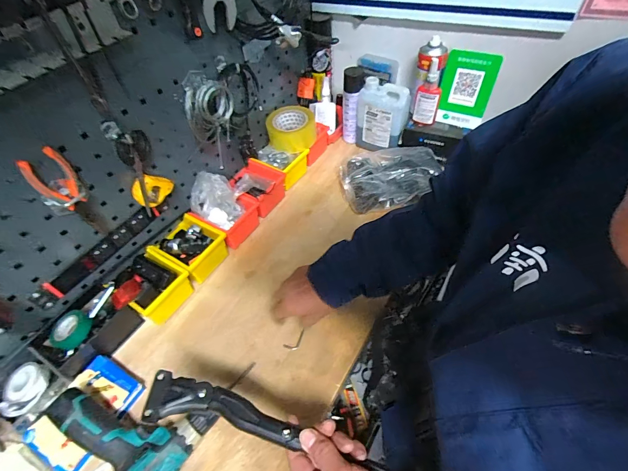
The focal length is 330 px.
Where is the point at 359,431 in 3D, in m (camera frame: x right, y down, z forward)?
(0.085, 0.368, 0.630)

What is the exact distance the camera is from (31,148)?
458mm

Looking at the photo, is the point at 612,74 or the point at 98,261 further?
the point at 98,261

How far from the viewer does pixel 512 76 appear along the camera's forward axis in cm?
71.5

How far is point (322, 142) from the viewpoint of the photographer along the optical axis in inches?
35.44

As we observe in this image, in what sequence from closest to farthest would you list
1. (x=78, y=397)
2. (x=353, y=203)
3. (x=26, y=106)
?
1. (x=26, y=106)
2. (x=78, y=397)
3. (x=353, y=203)

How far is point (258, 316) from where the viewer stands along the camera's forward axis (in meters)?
0.64

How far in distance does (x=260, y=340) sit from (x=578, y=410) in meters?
0.49

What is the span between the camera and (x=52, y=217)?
517 mm

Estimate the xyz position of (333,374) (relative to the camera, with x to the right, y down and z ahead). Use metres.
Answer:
(0.032, 0.235, 0.564)

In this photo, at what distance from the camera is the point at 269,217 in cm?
79.1

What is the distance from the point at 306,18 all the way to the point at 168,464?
3.103 feet

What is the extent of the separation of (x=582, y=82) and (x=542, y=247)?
125mm

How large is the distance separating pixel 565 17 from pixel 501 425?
0.73 metres

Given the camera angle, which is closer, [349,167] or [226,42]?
[226,42]

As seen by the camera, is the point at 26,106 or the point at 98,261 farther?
the point at 98,261

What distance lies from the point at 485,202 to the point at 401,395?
292 millimetres

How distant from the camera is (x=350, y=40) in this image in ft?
2.81

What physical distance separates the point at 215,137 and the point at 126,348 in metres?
0.44

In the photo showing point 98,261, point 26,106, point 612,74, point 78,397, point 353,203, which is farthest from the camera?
point 353,203

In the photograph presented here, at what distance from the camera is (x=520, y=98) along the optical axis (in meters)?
0.72

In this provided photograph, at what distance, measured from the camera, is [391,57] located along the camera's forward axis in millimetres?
835

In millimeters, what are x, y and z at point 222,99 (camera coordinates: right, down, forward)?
(-177, -262, 644)
